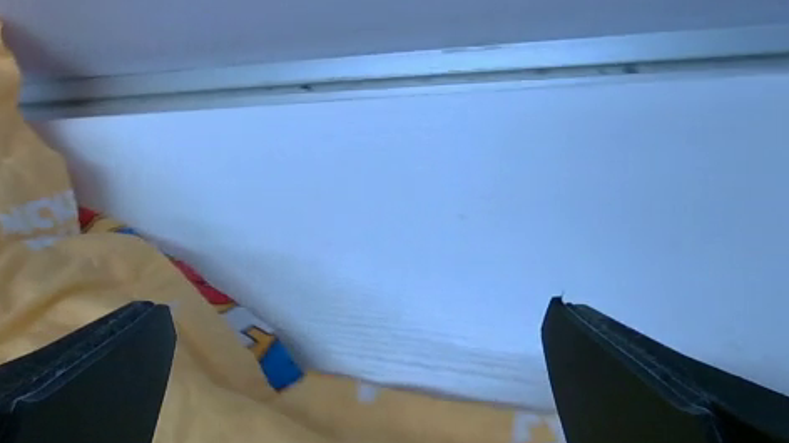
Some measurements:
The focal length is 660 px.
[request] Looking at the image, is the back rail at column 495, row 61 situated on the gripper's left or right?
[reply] right
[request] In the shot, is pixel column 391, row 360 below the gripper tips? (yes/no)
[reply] yes
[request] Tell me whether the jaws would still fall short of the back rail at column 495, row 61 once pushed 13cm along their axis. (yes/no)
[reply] yes
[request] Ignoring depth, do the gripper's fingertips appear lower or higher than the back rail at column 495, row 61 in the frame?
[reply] lower
